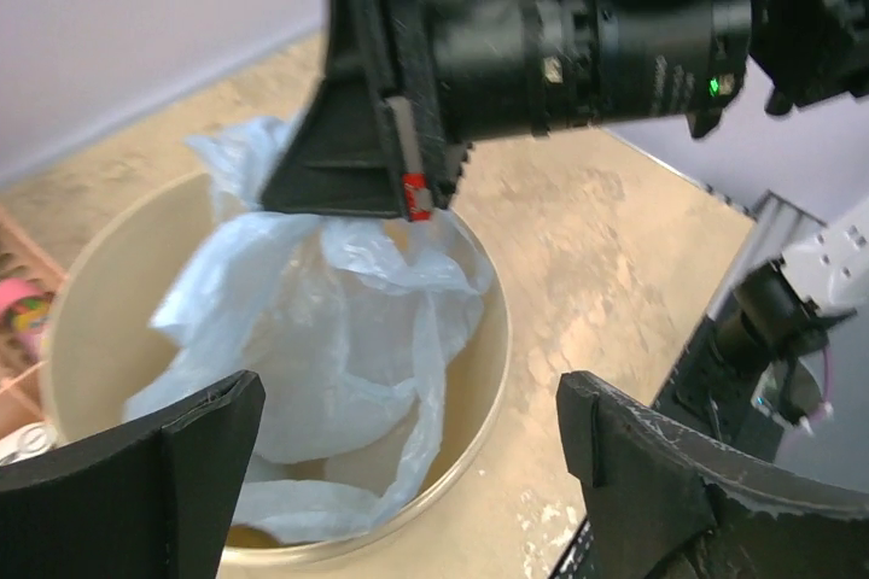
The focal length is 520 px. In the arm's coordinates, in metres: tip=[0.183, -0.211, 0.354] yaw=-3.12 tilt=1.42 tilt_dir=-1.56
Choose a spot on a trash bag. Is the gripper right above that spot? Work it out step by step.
Trash bag: at (331, 302)
Where the gripper would land: (397, 479)
Gap right in the picture ≈ -0.038 m
Gap up in the picture ≈ 0.080 m
Picture right, in the arm's axes = (cos(yaw), sin(yaw)) = (cos(-3.12), sin(-3.12)) = (-1.000, -0.022)
Picture up, in the arm's axes = (-sin(yaw), cos(yaw)) = (0.022, -1.000)
Move = gap right × picture right + gap up × picture up = -0.038 × (-1.000, -0.022) + 0.080 × (0.022, -1.000) = (0.040, -0.079) m
Target = tip + move = (0.183, -0.211) + (0.040, -0.079) = (0.223, -0.290) m
Distance to move = √(0.040² + (-0.079)²) = 0.089 m
Lined up (within 0.02 m)? 0.089 ≥ 0.02, so no
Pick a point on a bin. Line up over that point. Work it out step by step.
Bin: at (106, 355)
Where the gripper would land: (397, 479)
Gap right in the picture ≈ -0.163 m
Gap up in the picture ≈ 0.068 m
Picture right, in the arm's axes = (cos(yaw), sin(yaw)) = (cos(-3.12), sin(-3.12)) = (-1.000, -0.022)
Picture up, in the arm's axes = (-sin(yaw), cos(yaw)) = (0.022, -1.000)
Move = gap right × picture right + gap up × picture up = -0.163 × (-1.000, -0.022) + 0.068 × (0.022, -1.000) = (0.164, -0.064) m
Target = tip + move = (0.183, -0.211) + (0.164, -0.064) = (0.347, -0.275) m
Distance to move = √(0.164² + (-0.064)²) = 0.176 m
Lined up before the move (within 0.02 m)? 0.176 ≥ 0.02, so no
